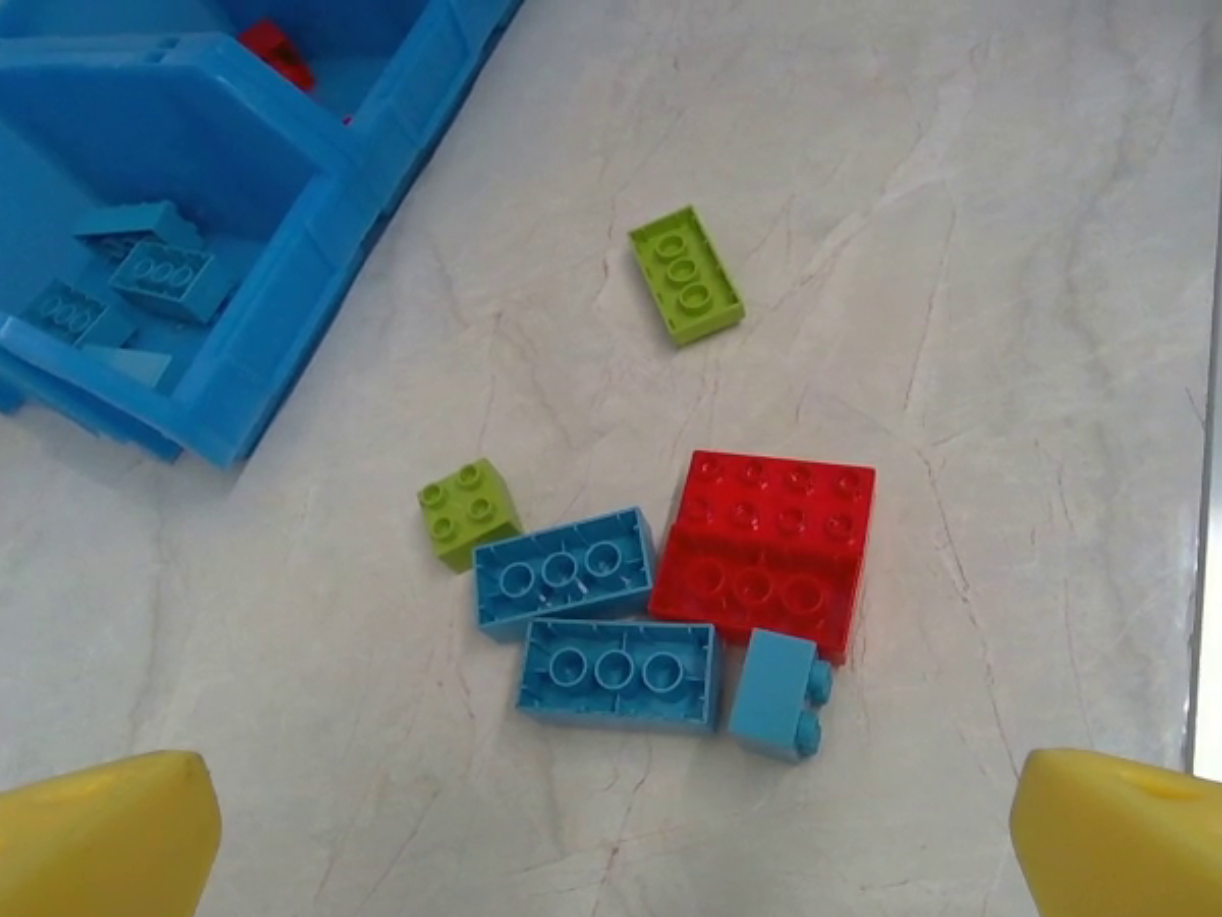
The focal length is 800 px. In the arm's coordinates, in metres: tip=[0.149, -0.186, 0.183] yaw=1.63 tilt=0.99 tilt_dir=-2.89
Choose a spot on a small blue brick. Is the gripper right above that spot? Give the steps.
Small blue brick: pixel (785, 687)
Where the gripper would land: (773, 877)
Error right in the picture ≈ 0.012 m
Error up in the picture ≈ 0.047 m
Picture right, in the arm's axes = (cos(yaw), sin(yaw)) = (cos(1.63), sin(1.63)) = (-0.059, 0.998)
Picture up, in the arm's axes = (-sin(yaw), cos(yaw)) = (-0.998, -0.059)
Move = error right × picture right + error up × picture up = 0.012 × (-0.059, 0.998) + 0.047 × (-0.998, -0.059) = (-0.048, 0.009) m
Target = tip + move = (0.149, -0.186) + (-0.048, 0.009) = (0.101, -0.177) m
Length of the move = √((-0.048)² + 0.009²) = 0.049 m
Lined up (within 0.02 m)? 0.049 ≥ 0.02, so no
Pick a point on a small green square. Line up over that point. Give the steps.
Small green square: pixel (467, 508)
Where the gripper would land: (773, 877)
Error right in the picture ≈ -0.100 m
Error up in the picture ≈ 0.128 m
Picture right, in the arm's axes = (cos(yaw), sin(yaw)) = (cos(1.63), sin(1.63)) = (-0.059, 0.998)
Picture up, in the arm's axes = (-sin(yaw), cos(yaw)) = (-0.998, -0.059)
Move = error right × picture right + error up × picture up = -0.100 × (-0.059, 0.998) + 0.128 × (-0.998, -0.059) = (-0.122, -0.107) m
Target = tip + move = (0.149, -0.186) + (-0.122, -0.107) = (0.027, -0.293) m
Length of the move = √((-0.122)² + (-0.107)²) = 0.162 m
Lined up before moving (within 0.02 m)? 0.162 ≥ 0.02, so no
